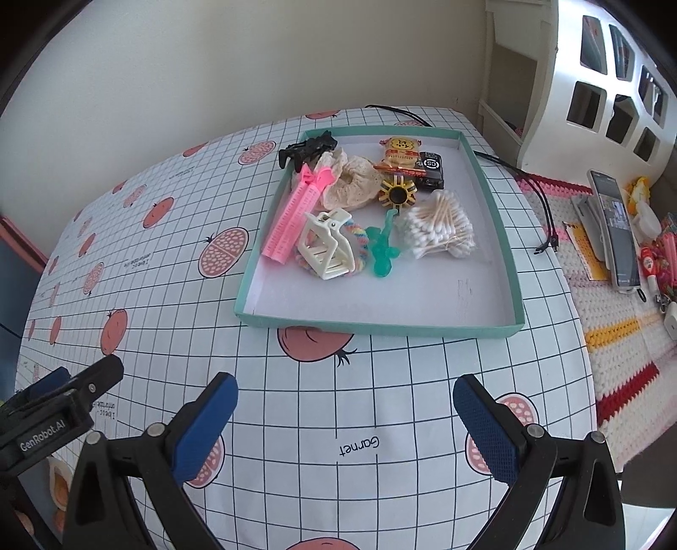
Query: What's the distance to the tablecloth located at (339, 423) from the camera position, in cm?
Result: About 17.6 centimetres from the camera.
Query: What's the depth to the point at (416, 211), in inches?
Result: The depth is 8.7 inches.
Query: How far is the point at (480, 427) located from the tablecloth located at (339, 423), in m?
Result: They're about 0.123 metres apart.
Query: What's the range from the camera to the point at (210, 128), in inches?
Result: Approximately 17.6 inches.
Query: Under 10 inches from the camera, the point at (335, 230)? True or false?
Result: true
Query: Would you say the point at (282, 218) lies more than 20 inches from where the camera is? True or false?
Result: false
